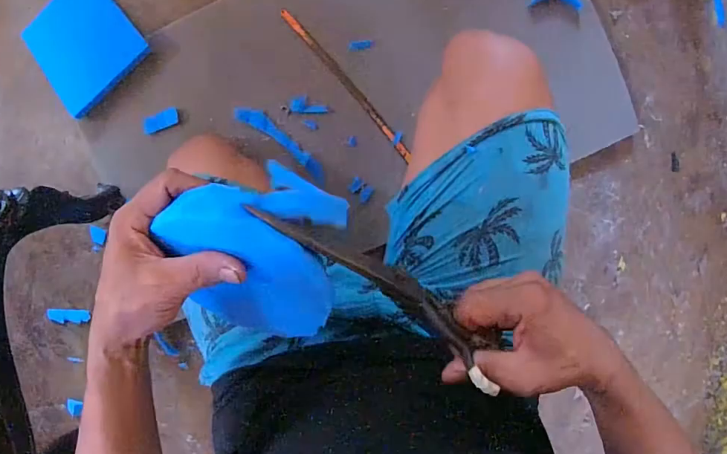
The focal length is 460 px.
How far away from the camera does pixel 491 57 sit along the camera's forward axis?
0.403 metres

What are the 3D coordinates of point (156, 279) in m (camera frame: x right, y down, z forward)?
(-0.125, 0.033, 0.257)

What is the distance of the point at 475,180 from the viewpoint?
41.4 centimetres

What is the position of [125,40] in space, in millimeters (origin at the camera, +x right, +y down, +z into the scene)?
(-365, -304, 613)

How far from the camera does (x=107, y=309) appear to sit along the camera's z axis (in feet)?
0.849

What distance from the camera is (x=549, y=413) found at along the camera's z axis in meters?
0.781

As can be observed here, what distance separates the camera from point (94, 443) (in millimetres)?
272

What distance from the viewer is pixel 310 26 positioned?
657mm

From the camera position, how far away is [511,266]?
408mm

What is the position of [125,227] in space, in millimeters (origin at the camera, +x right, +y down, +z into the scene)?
(-146, 0, 255)

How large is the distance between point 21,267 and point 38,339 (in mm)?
154

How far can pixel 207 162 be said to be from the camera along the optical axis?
0.566 m

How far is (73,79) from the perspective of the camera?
1.966ft
